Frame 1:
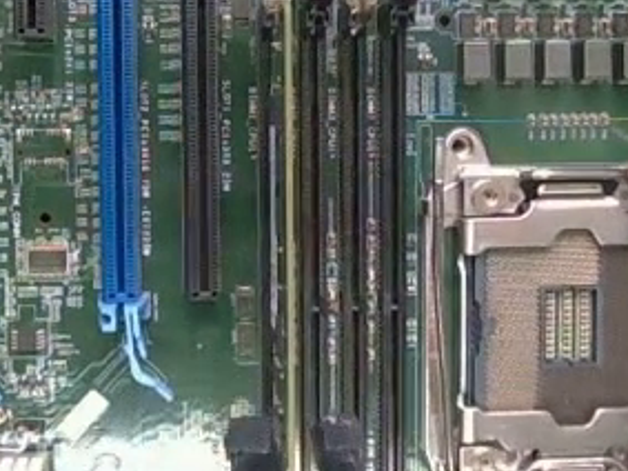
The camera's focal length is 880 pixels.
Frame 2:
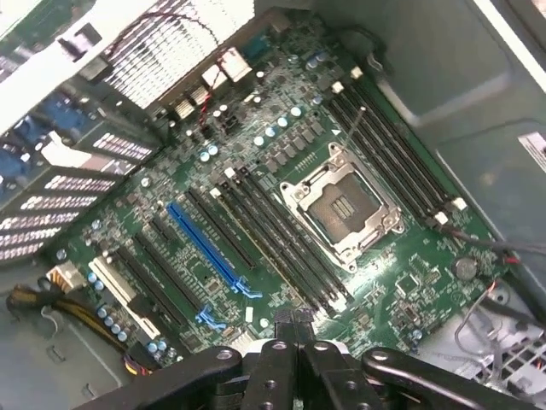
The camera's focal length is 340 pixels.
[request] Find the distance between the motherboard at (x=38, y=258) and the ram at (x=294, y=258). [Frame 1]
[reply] 6.5cm
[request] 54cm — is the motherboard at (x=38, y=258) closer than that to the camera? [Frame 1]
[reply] yes
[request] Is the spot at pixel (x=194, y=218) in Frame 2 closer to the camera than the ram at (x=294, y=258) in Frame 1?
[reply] no
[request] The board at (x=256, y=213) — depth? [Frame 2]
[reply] 30.0cm
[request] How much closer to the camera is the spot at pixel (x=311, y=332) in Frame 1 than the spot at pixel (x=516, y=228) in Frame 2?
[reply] 4.5cm
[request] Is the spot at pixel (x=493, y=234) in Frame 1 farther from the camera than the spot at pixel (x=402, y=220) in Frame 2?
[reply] no
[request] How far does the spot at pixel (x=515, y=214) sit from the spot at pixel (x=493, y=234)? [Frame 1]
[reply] 0.8cm
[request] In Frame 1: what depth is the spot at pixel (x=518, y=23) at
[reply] 22.6cm
